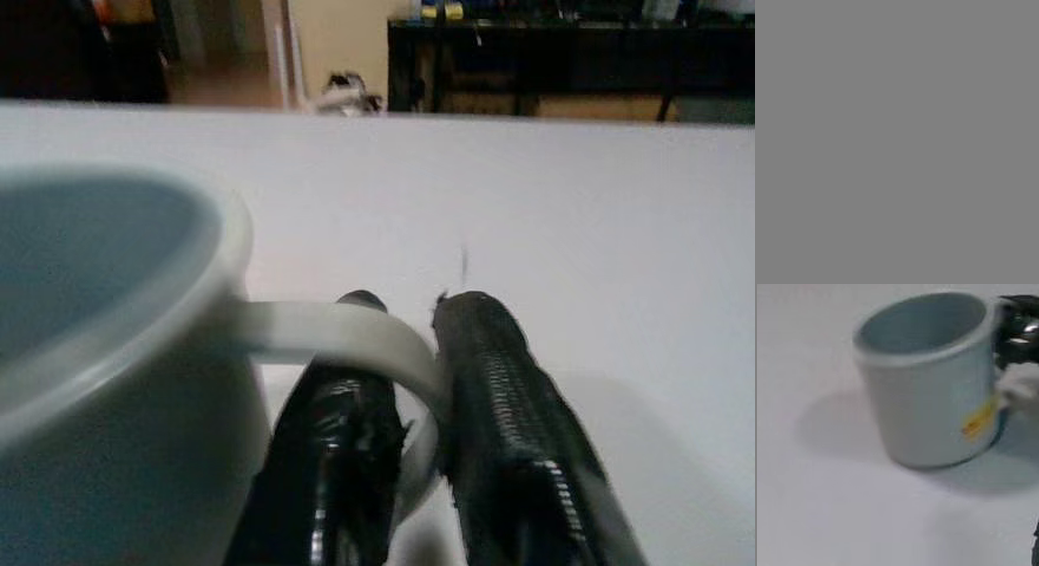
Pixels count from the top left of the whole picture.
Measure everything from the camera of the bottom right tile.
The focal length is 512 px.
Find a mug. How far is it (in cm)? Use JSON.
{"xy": [931, 375], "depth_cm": 25.8}
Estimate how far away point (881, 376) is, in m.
0.269
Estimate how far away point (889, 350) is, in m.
0.309
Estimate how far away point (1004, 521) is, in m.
0.266
